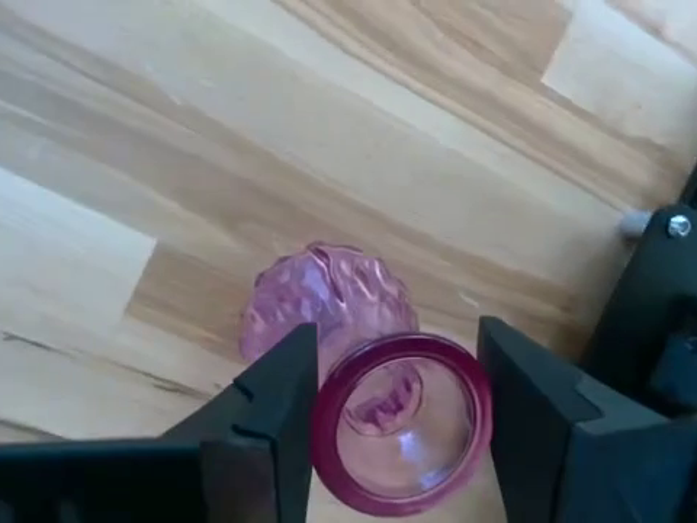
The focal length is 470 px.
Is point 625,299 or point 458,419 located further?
point 625,299

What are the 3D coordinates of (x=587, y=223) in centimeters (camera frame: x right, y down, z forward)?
(10.8, -1.7, 21.2)

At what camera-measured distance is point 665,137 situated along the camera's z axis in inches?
8.37

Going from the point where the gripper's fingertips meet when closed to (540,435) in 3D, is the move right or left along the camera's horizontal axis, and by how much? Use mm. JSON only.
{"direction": "right", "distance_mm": 20}

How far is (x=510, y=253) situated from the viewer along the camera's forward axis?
0.682 feet

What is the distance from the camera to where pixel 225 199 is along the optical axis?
188 mm

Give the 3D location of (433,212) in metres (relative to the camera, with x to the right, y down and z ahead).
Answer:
(0.036, -0.021, 0.201)

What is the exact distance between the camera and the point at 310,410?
0.089 metres

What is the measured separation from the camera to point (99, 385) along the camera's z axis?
0.189 meters

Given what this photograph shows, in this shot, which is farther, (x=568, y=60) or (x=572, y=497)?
(x=568, y=60)

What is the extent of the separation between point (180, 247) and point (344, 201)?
0.069m

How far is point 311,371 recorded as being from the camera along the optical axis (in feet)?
0.298

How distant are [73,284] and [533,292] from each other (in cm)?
19.3

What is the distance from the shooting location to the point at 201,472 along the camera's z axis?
0.148ft

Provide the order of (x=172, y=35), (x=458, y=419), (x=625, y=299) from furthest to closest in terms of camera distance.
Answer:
(x=625, y=299), (x=172, y=35), (x=458, y=419)

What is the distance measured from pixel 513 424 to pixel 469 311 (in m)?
0.129

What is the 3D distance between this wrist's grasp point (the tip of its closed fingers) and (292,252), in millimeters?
94

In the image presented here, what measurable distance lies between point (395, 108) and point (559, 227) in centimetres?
9.0

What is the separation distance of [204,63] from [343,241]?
0.290 feet

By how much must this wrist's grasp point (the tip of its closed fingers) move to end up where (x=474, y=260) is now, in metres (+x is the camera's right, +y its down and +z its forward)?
(0.045, -0.019, 0.097)

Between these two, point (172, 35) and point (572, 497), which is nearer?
point (572, 497)

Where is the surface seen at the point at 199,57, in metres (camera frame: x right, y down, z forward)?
(-0.057, -0.079, 0.180)

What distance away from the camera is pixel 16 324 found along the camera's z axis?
0.597 feet

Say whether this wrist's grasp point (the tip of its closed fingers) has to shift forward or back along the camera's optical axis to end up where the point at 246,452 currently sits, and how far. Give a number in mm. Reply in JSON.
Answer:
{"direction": "back", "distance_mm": 53}

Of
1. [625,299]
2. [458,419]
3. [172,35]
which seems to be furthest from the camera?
[625,299]

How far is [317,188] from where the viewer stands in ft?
0.632

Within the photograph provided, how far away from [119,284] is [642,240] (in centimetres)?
21.8
